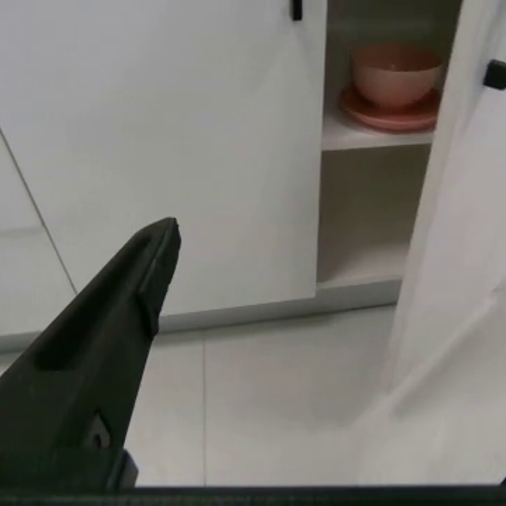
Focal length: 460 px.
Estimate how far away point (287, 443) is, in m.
0.741
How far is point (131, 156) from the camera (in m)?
0.597
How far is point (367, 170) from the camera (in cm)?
107.8
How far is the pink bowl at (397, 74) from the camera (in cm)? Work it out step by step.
Actual span ~ 12.4 cm
Edges: (355, 78), (439, 71)
Span in pixels = sqrt((439 - 355)**2 + (78 - 71)**2) = 84 px
Depth = focal length * actual span / span in pixels = 460 * 12.4 / 84 = 67.9 cm
